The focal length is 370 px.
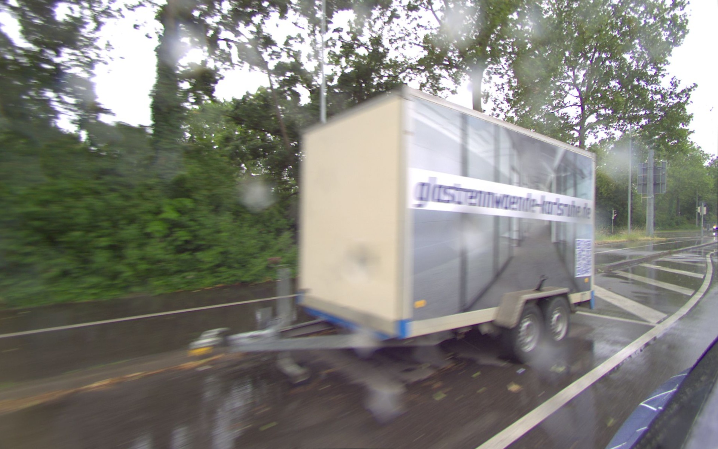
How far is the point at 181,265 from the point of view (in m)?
7.57

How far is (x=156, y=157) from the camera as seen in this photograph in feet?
25.4

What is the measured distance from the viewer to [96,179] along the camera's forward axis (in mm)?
7554

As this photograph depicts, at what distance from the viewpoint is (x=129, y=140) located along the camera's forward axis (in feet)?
26.9

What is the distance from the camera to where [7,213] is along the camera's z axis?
234 inches

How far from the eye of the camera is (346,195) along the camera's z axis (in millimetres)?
4059

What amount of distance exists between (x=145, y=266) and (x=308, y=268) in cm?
374

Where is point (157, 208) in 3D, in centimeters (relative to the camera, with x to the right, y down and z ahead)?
(-415, -24, 784)

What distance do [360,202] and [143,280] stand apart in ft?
17.4

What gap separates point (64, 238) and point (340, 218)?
17.3 feet

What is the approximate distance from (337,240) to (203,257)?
4.43m

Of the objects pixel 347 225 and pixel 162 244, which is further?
pixel 162 244

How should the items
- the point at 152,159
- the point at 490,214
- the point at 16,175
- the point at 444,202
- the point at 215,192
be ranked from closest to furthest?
1. the point at 444,202
2. the point at 490,214
3. the point at 16,175
4. the point at 152,159
5. the point at 215,192

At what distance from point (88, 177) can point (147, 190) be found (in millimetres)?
1631

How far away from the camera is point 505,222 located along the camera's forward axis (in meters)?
4.17

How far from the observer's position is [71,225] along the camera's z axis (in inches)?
265

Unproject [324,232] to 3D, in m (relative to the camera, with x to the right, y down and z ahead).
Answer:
(-0.35, 0.14, 4.38)

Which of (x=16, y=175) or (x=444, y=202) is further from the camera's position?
(x=16, y=175)

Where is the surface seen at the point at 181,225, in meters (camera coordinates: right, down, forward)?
(-3.81, 0.12, 8.21)

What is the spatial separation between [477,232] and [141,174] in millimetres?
7152

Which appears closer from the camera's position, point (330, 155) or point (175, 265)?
point (330, 155)

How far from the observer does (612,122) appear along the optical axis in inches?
803

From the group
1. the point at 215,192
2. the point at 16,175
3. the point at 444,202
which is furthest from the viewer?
the point at 215,192
